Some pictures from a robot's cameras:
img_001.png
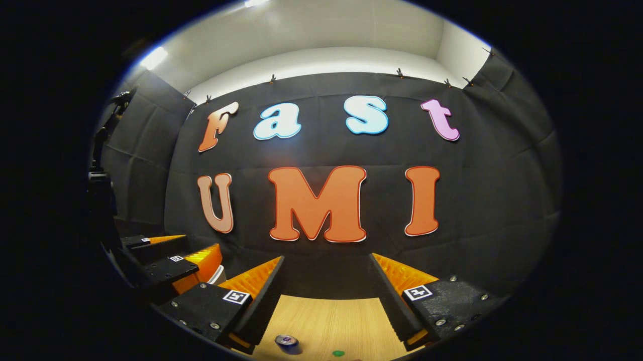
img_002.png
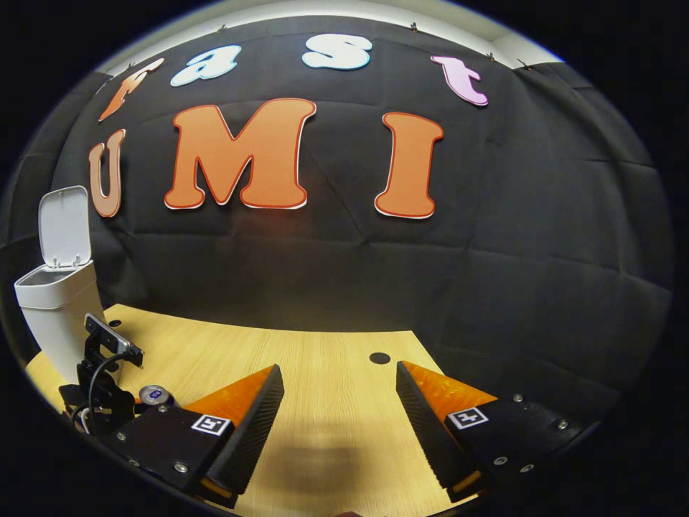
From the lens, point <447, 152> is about 18.7 inches away.
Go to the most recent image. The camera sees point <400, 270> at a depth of 22.7 inches.
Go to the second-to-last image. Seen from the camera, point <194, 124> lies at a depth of 29.6 inches.
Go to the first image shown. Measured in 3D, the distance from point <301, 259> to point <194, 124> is 44.7 inches.
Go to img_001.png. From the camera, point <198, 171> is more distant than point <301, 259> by 4.1 inches.
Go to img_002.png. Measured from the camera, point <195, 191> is 16.7 inches away.
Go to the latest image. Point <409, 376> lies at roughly 4.7 inches from the camera.
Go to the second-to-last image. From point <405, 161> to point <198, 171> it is 38.0 inches.
